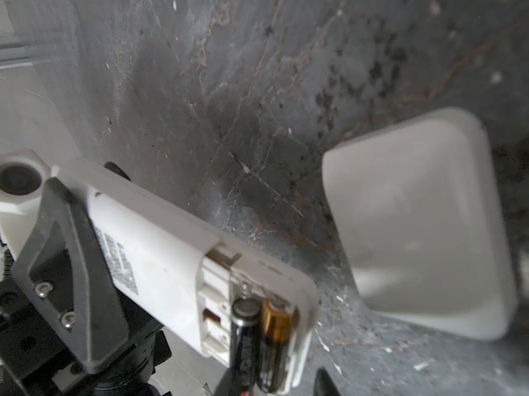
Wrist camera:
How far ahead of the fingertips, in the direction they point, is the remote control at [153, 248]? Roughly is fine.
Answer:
2cm.
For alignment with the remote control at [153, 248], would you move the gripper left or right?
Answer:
Left.
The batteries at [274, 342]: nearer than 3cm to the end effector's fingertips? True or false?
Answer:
True.
